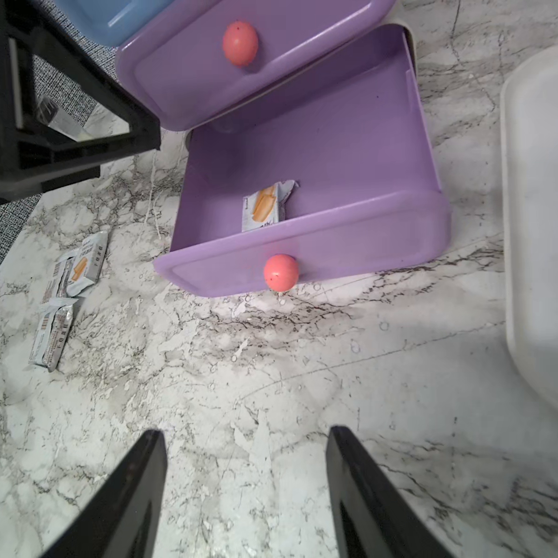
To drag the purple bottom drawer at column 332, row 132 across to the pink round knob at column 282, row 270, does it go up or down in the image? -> Down
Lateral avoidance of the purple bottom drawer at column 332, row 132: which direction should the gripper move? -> Left
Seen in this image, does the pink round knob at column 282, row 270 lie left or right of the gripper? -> Right
